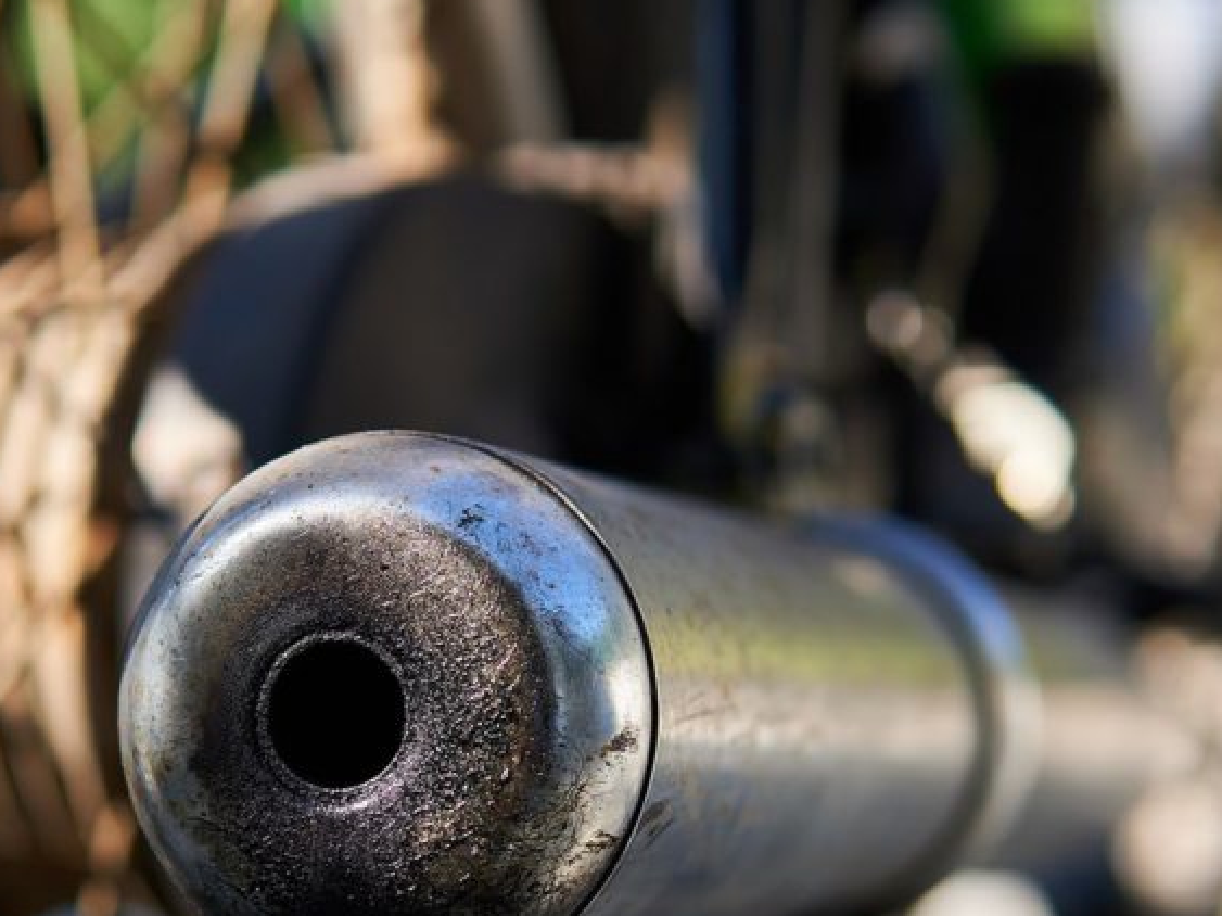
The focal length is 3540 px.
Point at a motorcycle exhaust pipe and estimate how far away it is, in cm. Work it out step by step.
Location: (552, 719)
Opposite edges: (120, 713), (1032, 713)
Size in the image = 1032 − 120 = 912 px
True size ≈ 12.3 cm
Distance from the camera = focal length × true size / size in the image = 3540 × 12.3 / 912 = 47.7 cm
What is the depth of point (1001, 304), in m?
1.16
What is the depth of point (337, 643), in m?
0.47
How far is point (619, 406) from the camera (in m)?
0.87
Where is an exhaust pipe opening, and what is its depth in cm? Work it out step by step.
Location: (333, 713)
Opposite edges: (315, 637), (350, 789)
Size in the image = √((350 − 315)² + (789 − 637)²) = 156 px
True size ≈ 2.1 cm
Distance from the camera = focal length × true size / size in the image = 3540 × 2.1 / 156 = 47.7 cm
